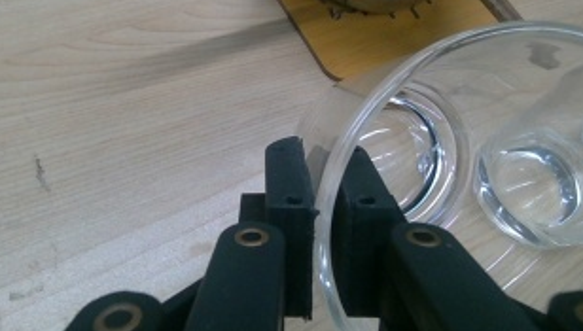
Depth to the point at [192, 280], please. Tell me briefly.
Approximately 17.2 cm.
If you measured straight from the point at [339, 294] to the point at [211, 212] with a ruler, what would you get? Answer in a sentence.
My estimate is 10.6 cm.
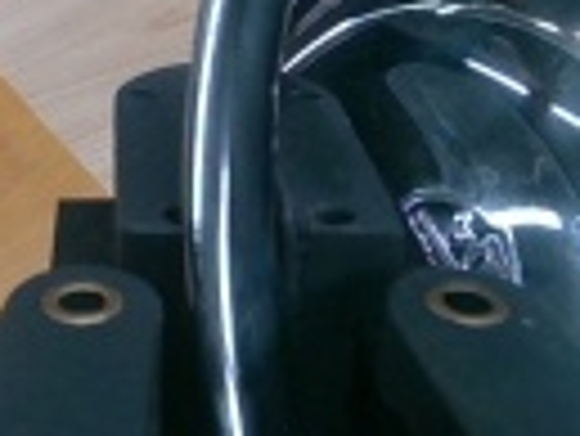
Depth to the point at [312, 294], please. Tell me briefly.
Approximately 8.1 cm.
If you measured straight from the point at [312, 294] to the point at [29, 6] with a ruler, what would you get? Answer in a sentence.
My estimate is 30.6 cm.
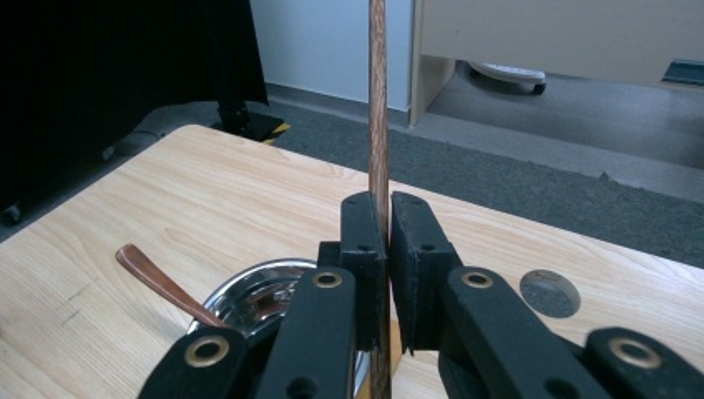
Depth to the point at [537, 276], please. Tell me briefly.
Approximately 33.6 cm.
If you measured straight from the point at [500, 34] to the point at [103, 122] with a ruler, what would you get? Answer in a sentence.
My estimate is 145.2 cm.
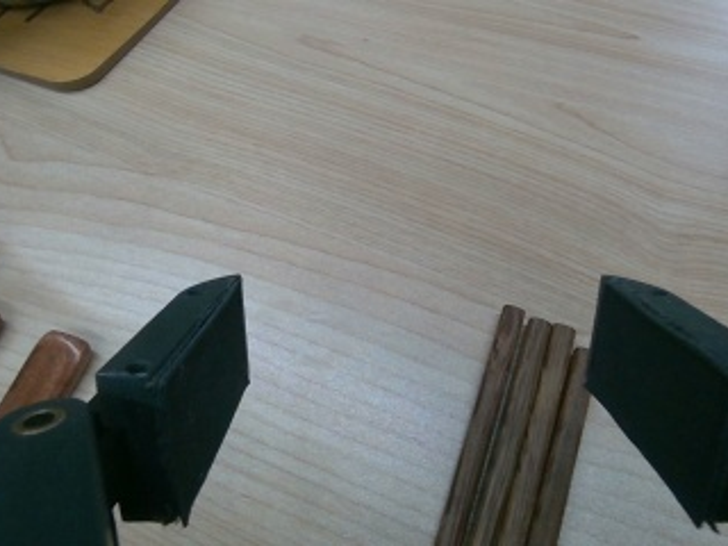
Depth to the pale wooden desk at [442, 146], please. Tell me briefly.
Approximately 19.1 cm.
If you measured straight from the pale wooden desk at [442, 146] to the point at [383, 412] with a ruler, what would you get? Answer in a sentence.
My estimate is 10.4 cm.
